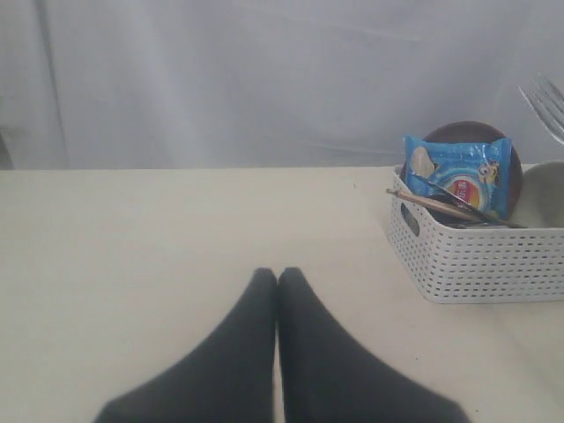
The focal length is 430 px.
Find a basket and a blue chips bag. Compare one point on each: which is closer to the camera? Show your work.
Basket: at (456, 266), depth ≈ 40.9 cm
Blue chips bag: at (471, 169), depth ≈ 47.4 cm
Depths: 40.9 < 47.4
Answer: basket
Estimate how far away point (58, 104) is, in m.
0.794
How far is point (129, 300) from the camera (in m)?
0.421
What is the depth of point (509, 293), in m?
0.425
